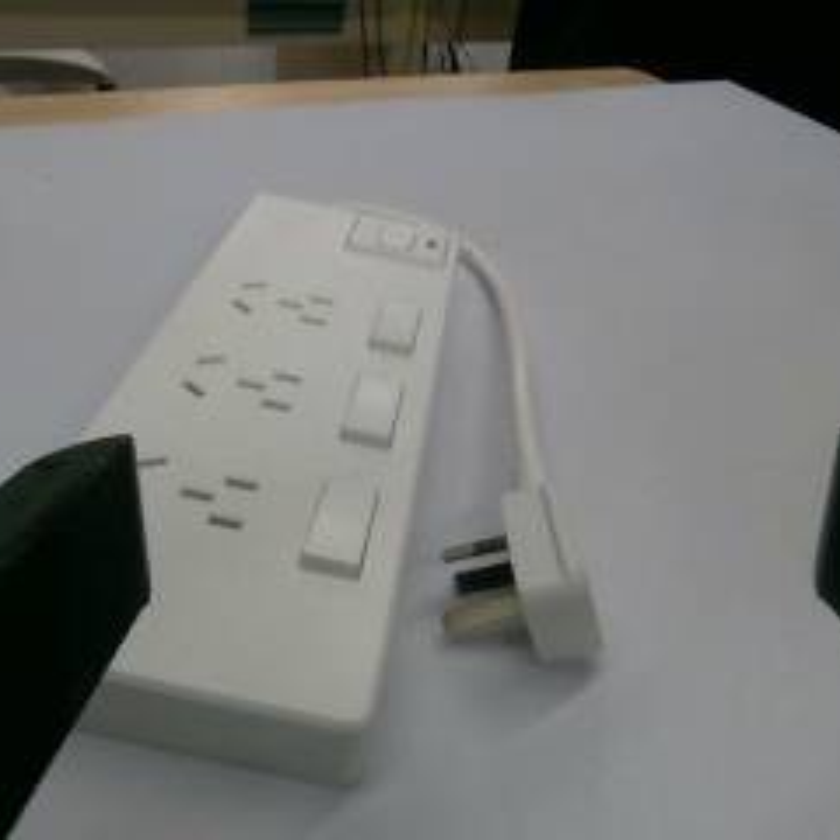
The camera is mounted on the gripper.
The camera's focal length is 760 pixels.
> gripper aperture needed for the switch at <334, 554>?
13 mm wide.
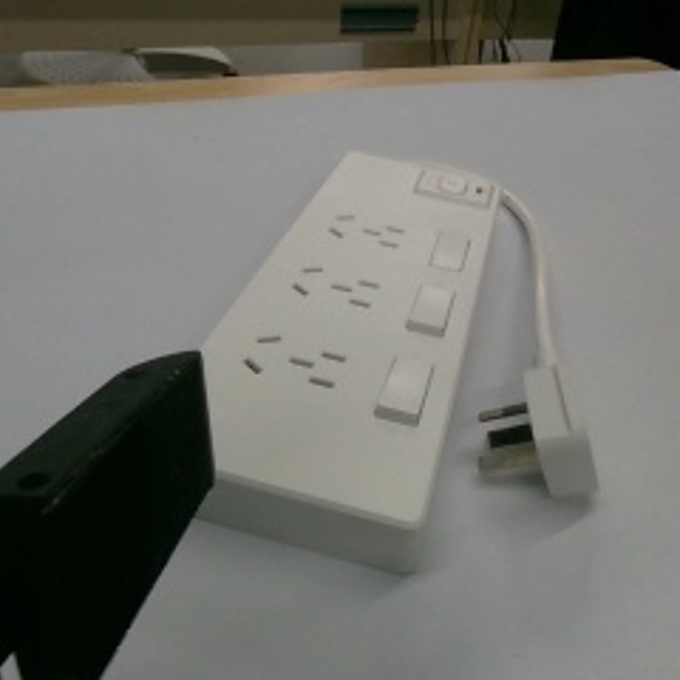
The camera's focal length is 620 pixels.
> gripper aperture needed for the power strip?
84 mm wide.
